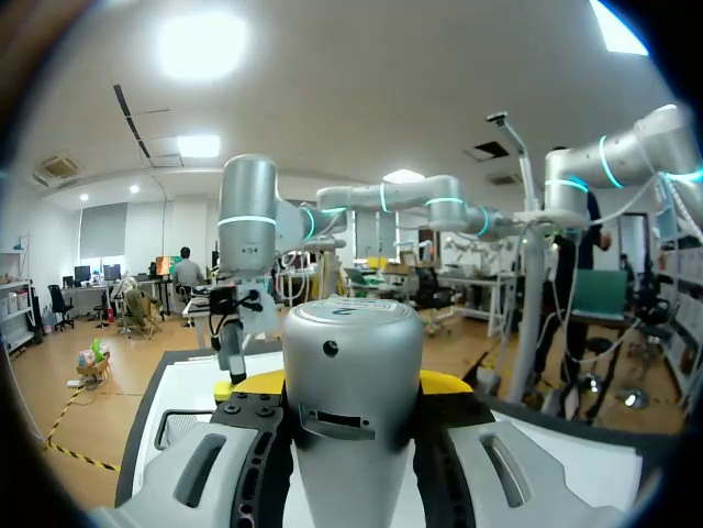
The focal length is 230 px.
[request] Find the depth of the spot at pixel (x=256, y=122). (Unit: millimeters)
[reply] 2130 mm
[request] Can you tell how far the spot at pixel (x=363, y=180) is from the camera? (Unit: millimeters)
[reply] 4397 mm
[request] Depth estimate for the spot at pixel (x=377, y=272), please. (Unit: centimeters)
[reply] 494.5 cm
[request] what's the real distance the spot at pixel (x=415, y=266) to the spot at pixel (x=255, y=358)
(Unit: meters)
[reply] 3.496 m
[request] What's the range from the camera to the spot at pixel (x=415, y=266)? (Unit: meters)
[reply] 3.834 m
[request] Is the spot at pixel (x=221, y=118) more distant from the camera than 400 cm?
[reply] Nope
